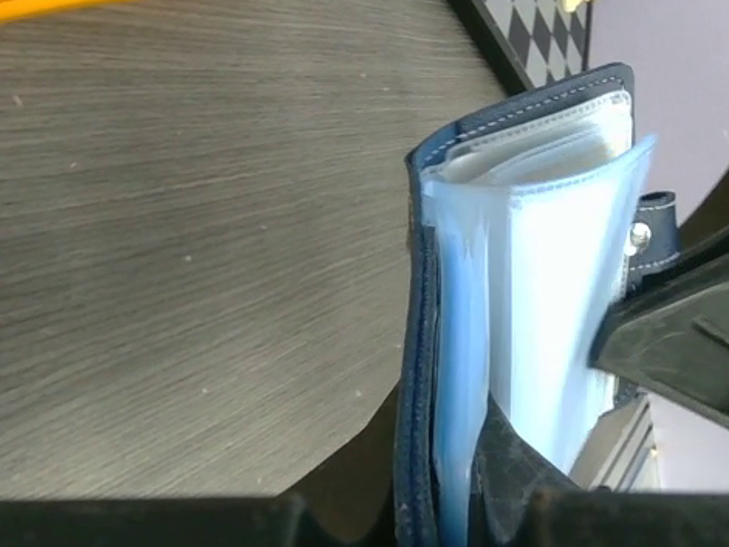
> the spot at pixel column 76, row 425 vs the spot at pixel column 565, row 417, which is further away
The spot at pixel column 76, row 425.
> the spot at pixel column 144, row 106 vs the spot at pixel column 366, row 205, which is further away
The spot at pixel column 366, row 205.
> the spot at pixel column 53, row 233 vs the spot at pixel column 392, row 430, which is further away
The spot at pixel column 53, row 233.
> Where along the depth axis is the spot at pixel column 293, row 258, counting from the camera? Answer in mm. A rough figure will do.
About 323 mm.
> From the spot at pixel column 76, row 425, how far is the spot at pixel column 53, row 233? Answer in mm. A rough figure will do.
About 64 mm.
